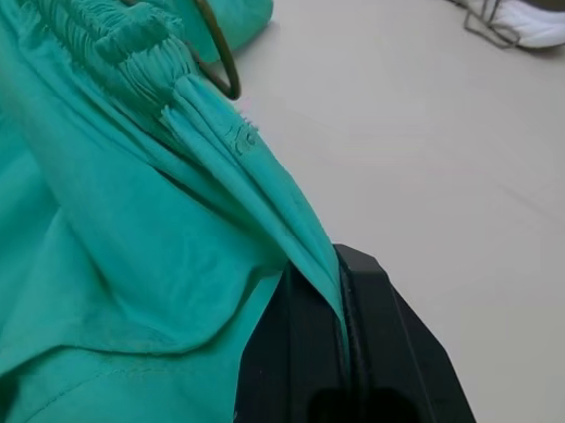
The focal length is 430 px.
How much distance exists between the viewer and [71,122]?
0.112m

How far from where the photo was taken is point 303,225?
0.078 metres

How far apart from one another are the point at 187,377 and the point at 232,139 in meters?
0.052

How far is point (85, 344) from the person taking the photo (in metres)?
0.094

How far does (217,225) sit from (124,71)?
43mm

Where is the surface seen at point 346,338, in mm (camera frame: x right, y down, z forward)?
(10, 20, 66)

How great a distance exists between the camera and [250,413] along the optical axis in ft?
0.189

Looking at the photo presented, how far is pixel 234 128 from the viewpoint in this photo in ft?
0.276

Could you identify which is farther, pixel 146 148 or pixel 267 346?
pixel 146 148

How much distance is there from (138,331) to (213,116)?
2.03 inches

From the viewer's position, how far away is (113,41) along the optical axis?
0.101 meters

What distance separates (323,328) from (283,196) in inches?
1.00

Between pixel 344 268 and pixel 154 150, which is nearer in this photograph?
pixel 344 268

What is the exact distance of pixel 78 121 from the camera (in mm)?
113

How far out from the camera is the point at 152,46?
0.099 metres

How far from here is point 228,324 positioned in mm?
97

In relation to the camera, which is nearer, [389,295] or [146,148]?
[389,295]

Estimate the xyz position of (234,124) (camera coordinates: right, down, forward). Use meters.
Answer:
(-0.009, -0.017, 0.085)

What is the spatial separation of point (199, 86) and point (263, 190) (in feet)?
0.092

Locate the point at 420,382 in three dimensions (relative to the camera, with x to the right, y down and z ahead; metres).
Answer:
(0.020, 0.024, 0.061)

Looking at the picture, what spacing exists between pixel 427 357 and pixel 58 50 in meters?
0.123
